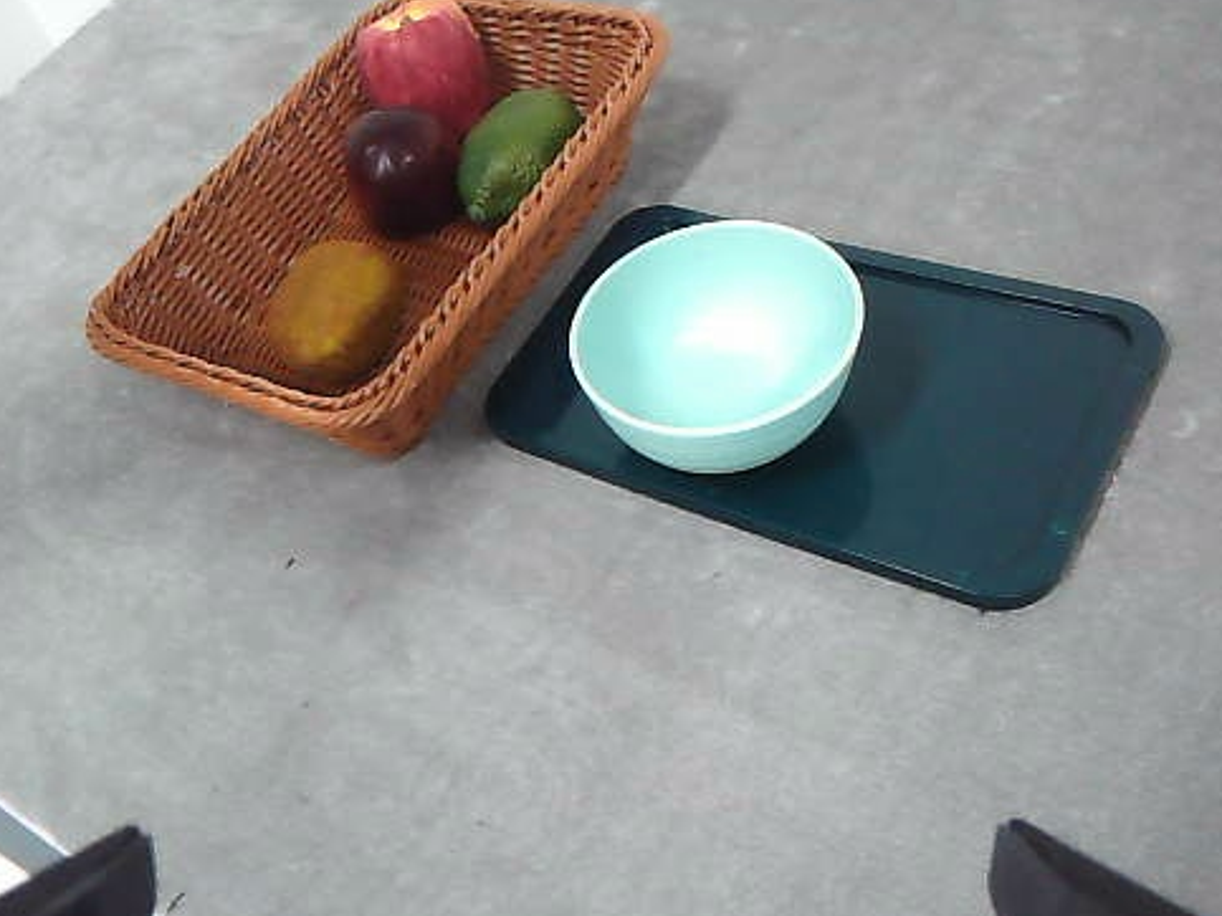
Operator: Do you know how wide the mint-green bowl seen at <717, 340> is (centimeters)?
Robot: 11.8
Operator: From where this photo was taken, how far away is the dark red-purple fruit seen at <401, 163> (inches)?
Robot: 22.7
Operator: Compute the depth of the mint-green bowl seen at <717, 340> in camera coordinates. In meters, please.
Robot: 0.514
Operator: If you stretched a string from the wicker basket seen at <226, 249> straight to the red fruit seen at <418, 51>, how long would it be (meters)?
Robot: 0.142
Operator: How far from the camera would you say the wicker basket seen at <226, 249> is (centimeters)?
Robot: 59.8
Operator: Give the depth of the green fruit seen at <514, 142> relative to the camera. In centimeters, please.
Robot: 56.1
